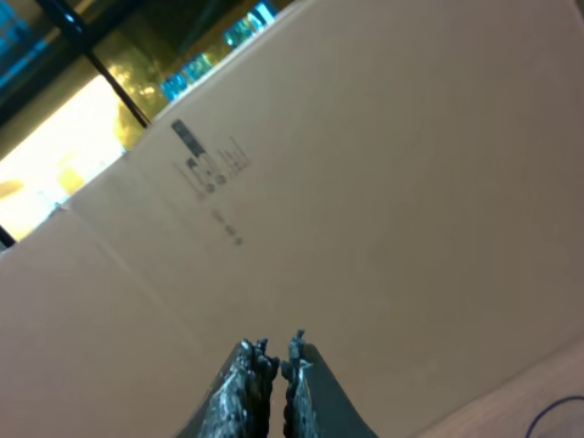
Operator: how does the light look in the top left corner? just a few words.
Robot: very bright and overexposed
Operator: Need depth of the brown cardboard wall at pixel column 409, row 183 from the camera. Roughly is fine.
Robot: 26 in
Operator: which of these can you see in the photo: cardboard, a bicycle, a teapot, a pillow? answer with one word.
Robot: cardboard
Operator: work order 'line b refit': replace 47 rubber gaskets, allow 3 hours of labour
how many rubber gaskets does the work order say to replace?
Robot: the work order says to replace 47 rubber gaskets.
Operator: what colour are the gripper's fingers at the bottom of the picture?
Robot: the gripper's fingers are black or dark grey.
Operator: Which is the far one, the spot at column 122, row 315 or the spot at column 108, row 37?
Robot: the spot at column 108, row 37
